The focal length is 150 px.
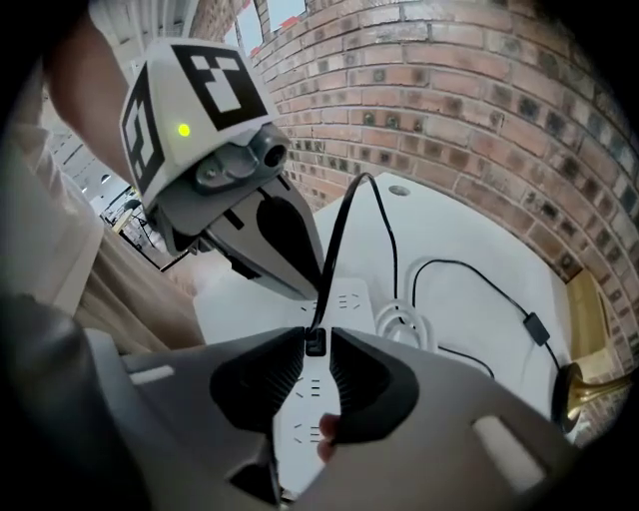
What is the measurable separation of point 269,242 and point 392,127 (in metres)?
0.471

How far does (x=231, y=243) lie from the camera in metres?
0.095

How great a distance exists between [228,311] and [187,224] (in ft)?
0.565

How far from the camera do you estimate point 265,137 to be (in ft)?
0.275

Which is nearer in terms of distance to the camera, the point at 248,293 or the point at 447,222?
the point at 248,293

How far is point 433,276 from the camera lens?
19.5 cm

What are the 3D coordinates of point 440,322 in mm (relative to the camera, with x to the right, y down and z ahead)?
(157, 89, 153)

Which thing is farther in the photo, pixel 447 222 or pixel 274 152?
pixel 447 222

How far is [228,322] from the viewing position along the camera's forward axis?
18.4 centimetres

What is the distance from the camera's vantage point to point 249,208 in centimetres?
10.5

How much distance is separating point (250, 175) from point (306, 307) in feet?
0.496

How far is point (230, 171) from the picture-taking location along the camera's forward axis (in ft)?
0.268

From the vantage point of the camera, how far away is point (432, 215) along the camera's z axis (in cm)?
28.3

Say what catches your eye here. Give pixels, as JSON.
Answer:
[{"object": "small green light", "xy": [185, 131]}]

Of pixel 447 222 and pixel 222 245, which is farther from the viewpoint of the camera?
pixel 447 222

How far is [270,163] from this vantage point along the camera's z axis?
10.1cm

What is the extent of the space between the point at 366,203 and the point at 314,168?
0.469 metres

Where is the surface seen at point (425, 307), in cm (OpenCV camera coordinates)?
(14.1, 7.2, 16.9)
